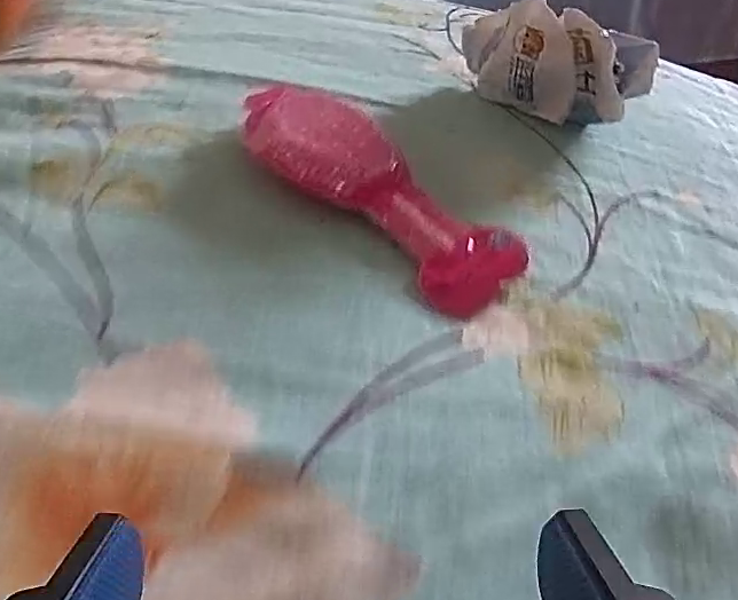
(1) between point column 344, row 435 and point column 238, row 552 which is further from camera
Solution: Point column 344, row 435.
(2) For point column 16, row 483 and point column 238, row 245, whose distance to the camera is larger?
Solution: Point column 238, row 245.
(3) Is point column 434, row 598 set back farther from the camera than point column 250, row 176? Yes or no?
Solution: No.
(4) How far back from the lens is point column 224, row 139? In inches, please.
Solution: 9.0 inches.
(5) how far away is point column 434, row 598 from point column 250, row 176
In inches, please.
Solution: 5.5 inches.
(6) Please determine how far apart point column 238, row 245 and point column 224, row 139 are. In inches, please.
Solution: 2.0 inches.
